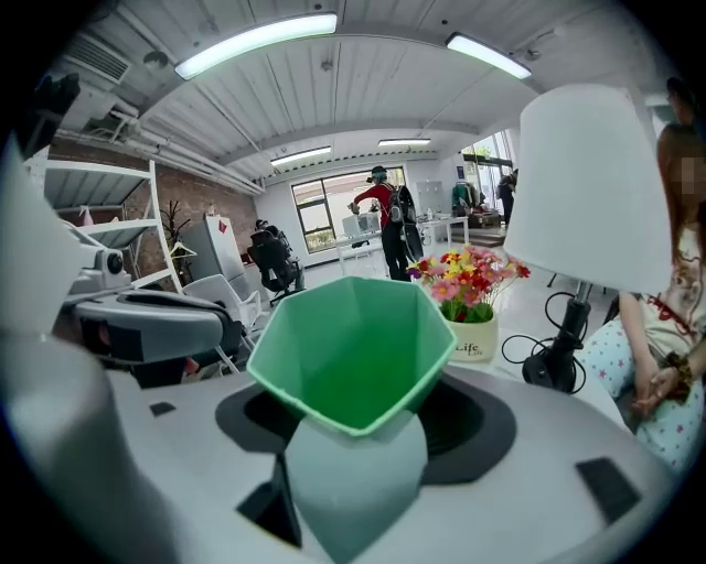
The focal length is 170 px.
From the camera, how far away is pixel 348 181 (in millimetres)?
4386

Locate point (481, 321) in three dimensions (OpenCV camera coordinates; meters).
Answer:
(0.207, 0.067, 0.235)

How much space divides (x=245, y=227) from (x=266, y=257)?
2.221 metres

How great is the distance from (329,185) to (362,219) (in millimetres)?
3322

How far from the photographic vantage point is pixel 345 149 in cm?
345.2

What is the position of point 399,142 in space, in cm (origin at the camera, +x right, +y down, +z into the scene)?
(89.4, -286.7, 280.2)

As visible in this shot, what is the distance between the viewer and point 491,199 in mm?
4652

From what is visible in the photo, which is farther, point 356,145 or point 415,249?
point 356,145

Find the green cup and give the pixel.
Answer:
[348,336]

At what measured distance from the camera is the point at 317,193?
4395 millimetres

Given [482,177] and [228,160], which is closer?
[228,160]

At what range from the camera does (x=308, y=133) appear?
2.301 meters

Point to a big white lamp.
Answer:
(590, 186)

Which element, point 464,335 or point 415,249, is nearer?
point 464,335

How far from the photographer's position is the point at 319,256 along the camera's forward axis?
486.8 cm

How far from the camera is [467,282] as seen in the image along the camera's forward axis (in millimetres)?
206

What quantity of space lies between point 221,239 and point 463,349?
2.531m

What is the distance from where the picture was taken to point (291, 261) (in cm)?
234.5

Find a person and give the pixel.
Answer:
(660, 364)

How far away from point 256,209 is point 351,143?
10.339 ft
